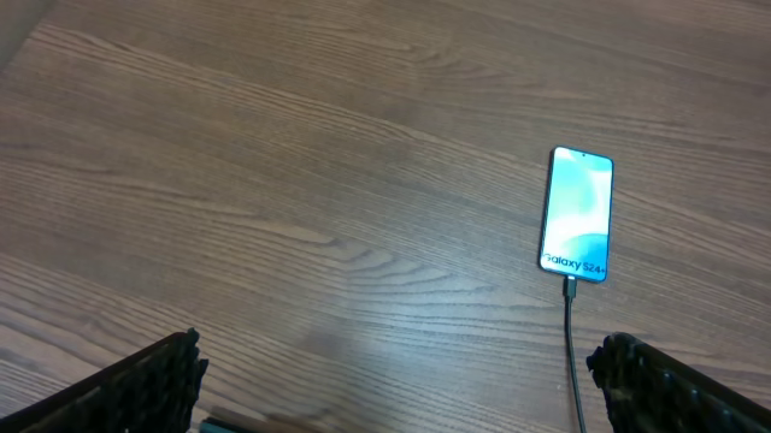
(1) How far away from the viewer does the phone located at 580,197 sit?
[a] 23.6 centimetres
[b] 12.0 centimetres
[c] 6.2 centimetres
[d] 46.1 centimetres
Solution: [d] 46.1 centimetres
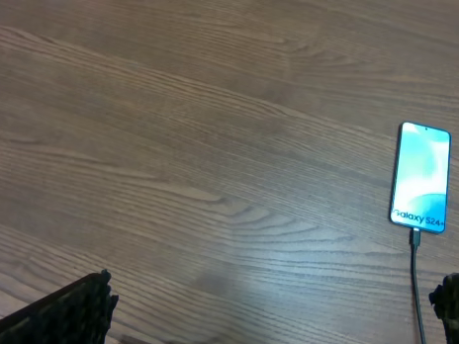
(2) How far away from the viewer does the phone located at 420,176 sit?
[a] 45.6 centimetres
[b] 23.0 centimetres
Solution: [a] 45.6 centimetres
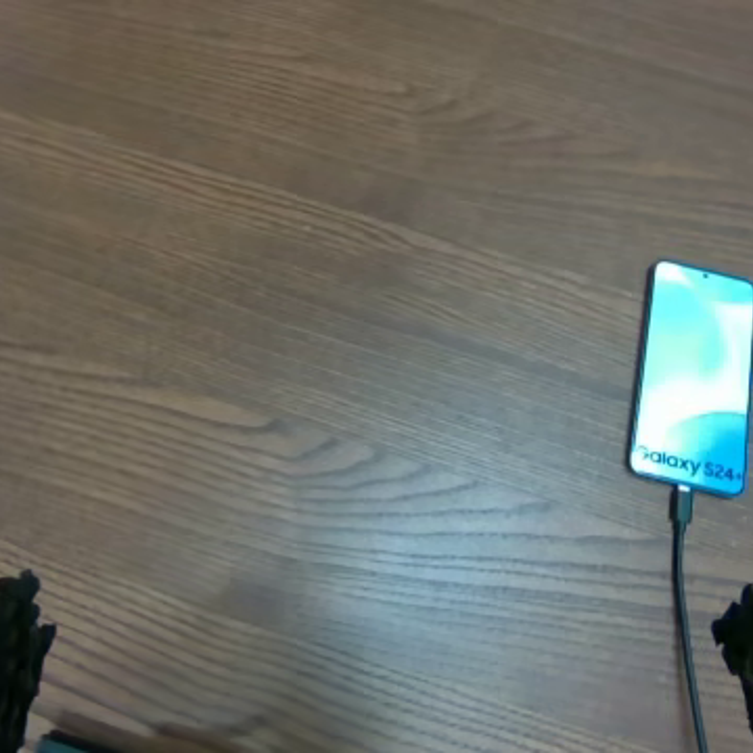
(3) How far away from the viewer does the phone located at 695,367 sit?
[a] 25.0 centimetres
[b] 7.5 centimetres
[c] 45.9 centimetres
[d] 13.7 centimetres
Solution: [c] 45.9 centimetres
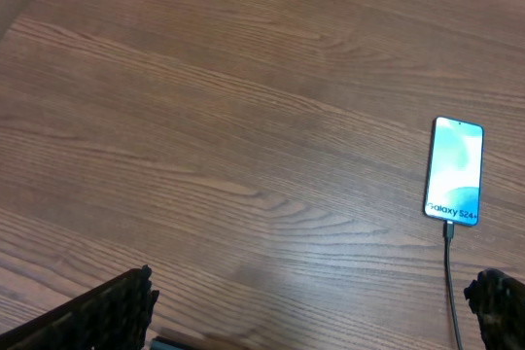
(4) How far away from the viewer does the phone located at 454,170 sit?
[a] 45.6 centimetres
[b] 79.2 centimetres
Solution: [a] 45.6 centimetres
